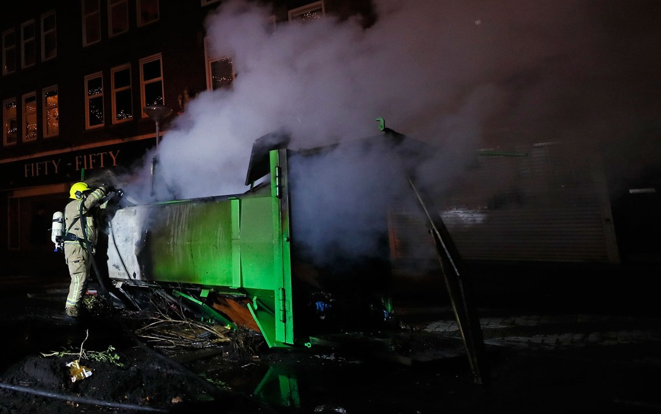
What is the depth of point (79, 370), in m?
2.994
